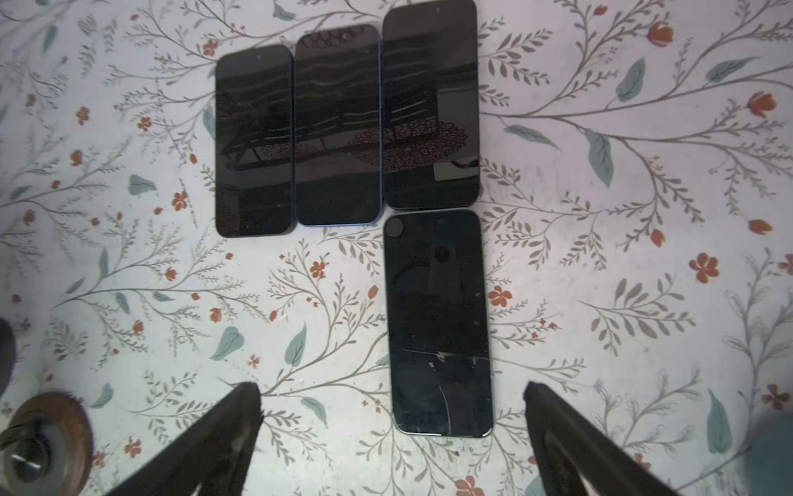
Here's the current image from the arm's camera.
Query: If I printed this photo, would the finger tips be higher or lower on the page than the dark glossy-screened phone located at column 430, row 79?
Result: lower
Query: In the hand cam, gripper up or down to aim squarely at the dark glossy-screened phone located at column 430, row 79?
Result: up
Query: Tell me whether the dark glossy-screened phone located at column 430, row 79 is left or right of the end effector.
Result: right
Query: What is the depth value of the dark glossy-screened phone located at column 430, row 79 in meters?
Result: 0.211 m
